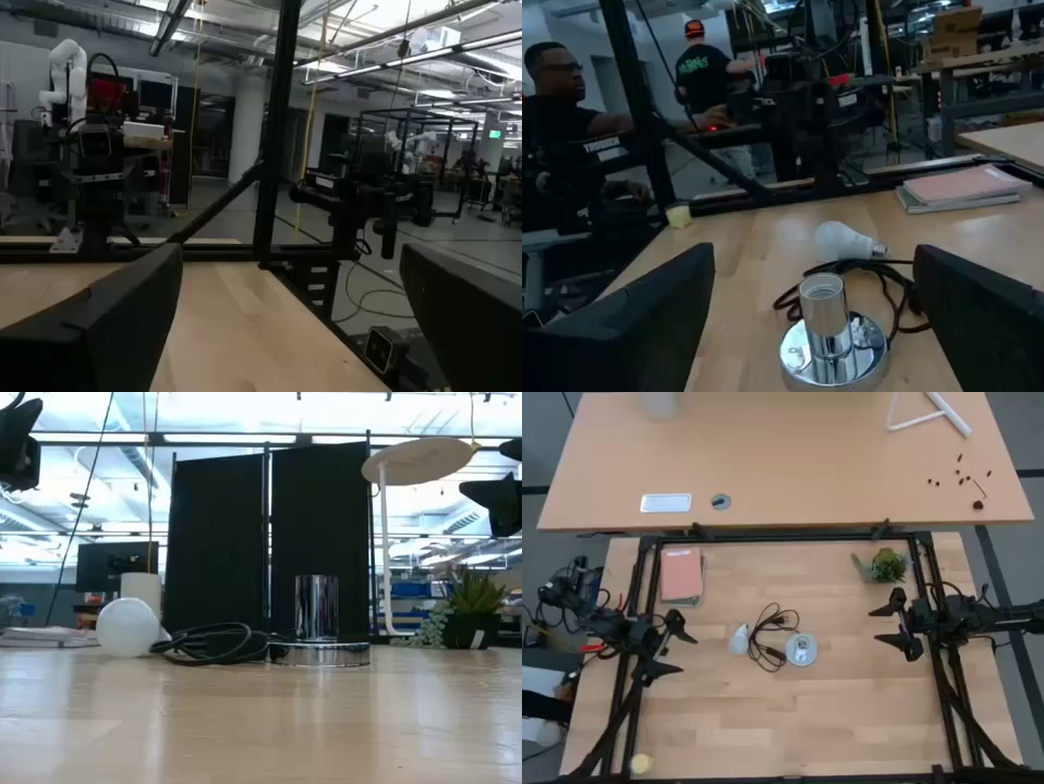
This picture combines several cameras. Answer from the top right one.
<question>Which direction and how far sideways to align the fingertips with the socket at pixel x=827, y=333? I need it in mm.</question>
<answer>right by 27 mm</answer>
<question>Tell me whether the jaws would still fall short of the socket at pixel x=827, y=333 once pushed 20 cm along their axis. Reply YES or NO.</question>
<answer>NO</answer>
